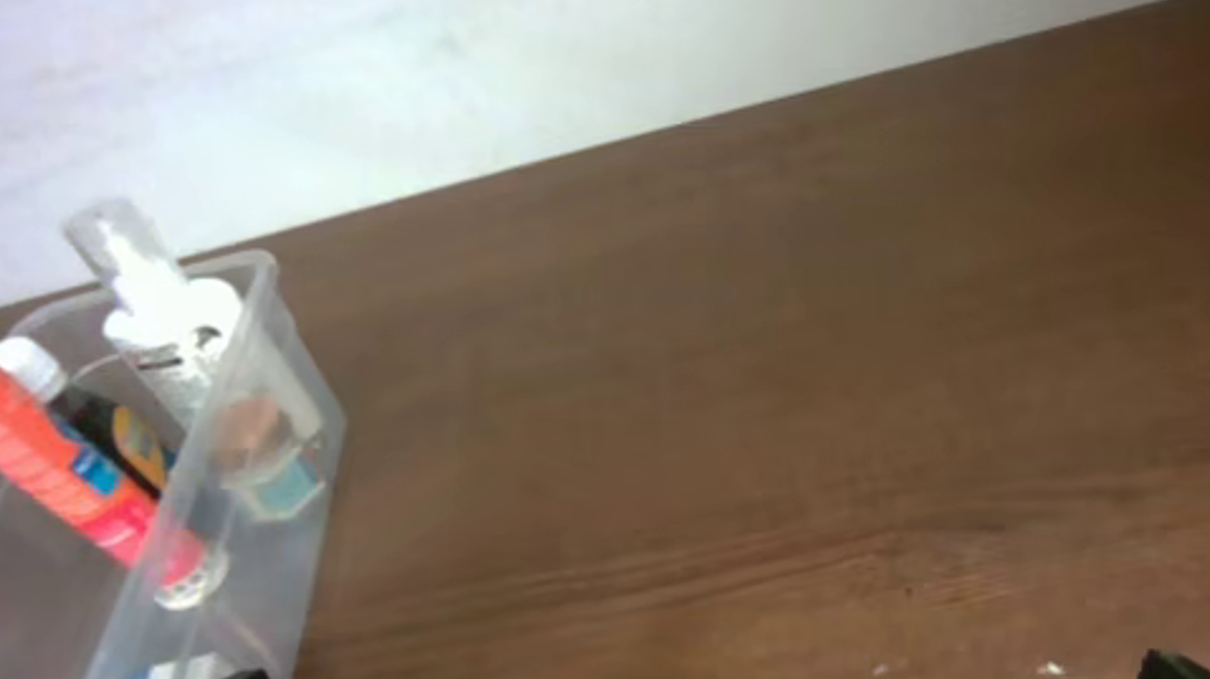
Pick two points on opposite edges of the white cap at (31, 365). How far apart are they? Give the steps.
Real size: about 3.1 cm
Endpoints: (1, 340), (61, 391)
Apparent size = sqrt((61 - 1)^2 + (391 - 340)^2) = 79 px
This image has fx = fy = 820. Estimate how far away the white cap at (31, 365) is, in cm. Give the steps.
Distance from the camera = focal length * real size / apparent size = 820 * 3.1 / 79 = 32.2 cm
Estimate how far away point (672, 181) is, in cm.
56.4
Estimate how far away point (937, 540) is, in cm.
32.0
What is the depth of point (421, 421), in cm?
43.5
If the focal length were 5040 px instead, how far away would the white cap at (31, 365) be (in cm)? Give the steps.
Distance from the camera = focal length * real size / apparent size = 5040 * 3.1 / 79 = 197.8 cm
